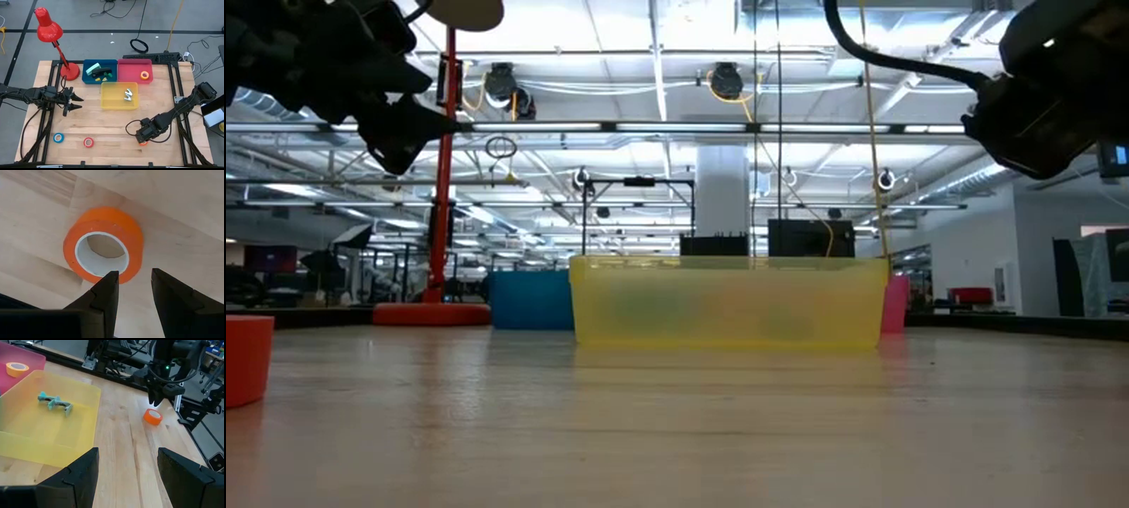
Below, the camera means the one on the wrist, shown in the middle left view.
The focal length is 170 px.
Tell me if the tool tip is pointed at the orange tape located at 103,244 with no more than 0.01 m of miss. No.
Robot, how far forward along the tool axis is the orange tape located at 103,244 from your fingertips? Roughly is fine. Roughly 2 in.
